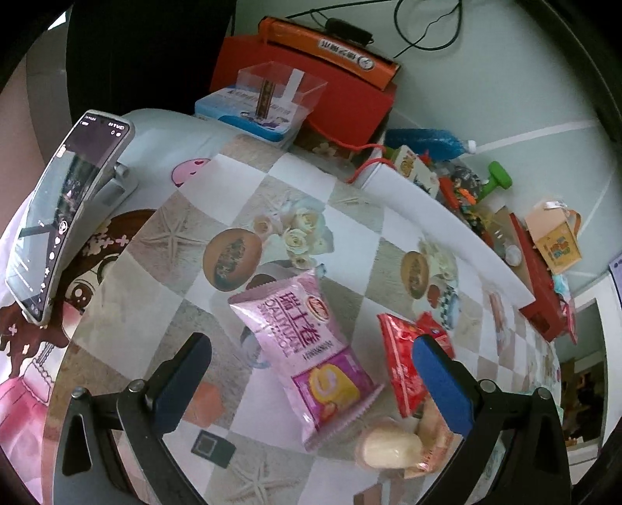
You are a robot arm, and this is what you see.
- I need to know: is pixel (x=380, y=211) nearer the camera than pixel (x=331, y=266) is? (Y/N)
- N.
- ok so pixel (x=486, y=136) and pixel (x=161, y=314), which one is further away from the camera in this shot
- Pixel (x=486, y=136).
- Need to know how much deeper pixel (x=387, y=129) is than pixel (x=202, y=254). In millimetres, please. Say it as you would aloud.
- Three hundred two millimetres.
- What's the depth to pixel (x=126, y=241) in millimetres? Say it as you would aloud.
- One hundred thirty-seven millimetres.
